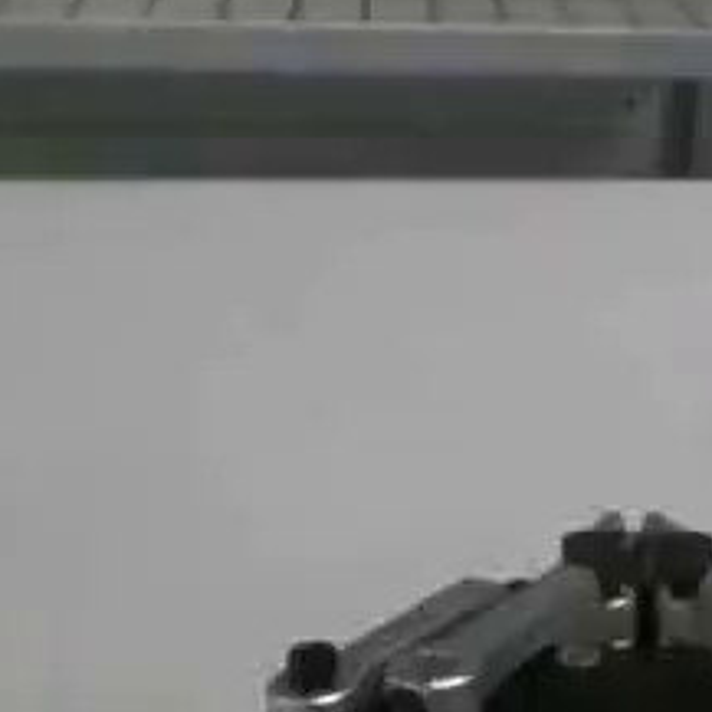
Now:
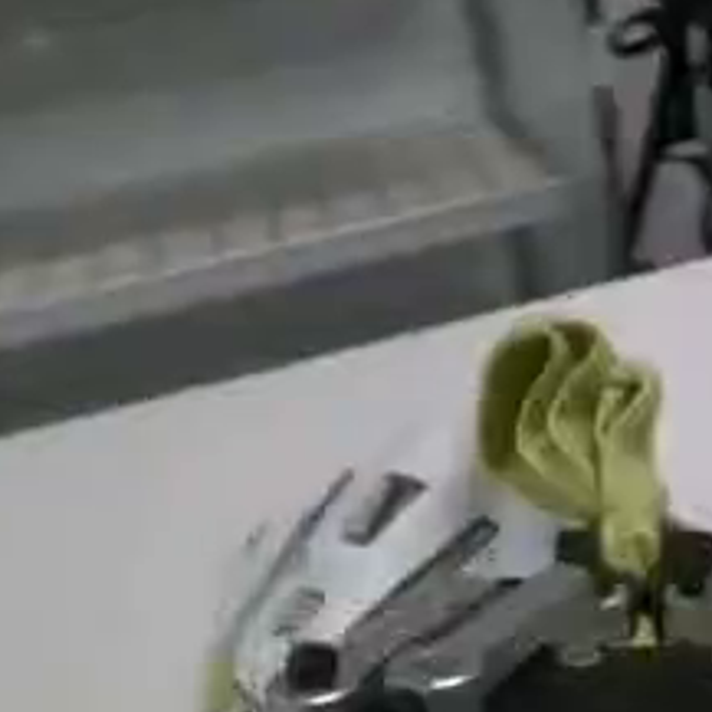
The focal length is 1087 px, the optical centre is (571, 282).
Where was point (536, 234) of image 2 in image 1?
[704, 90]
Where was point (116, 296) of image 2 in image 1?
[241, 41]
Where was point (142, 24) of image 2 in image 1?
out of view
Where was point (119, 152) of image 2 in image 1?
out of view
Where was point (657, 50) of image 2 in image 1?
out of view
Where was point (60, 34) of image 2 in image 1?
out of view
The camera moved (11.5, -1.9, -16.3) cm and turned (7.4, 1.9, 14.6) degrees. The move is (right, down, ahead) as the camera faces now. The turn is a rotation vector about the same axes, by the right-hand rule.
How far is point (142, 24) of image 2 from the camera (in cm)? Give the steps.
Same point in image 1: out of view, so can't triangulate
Depth ≈ 129.3 cm
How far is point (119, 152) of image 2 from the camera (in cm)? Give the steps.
Same point in image 1: out of view, so can't triangulate
Depth ≈ 132.4 cm
